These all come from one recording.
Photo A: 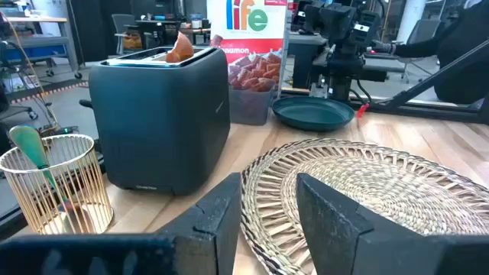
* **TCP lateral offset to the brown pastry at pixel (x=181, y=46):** Left: 98mm.
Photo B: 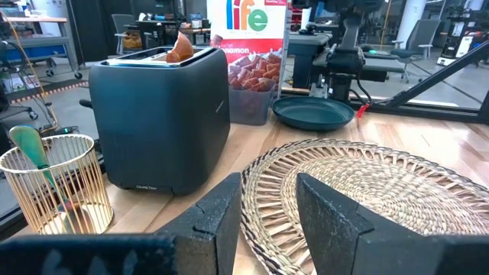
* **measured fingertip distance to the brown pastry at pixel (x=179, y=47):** 273mm.
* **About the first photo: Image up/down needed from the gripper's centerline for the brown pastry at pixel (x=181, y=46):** Up.
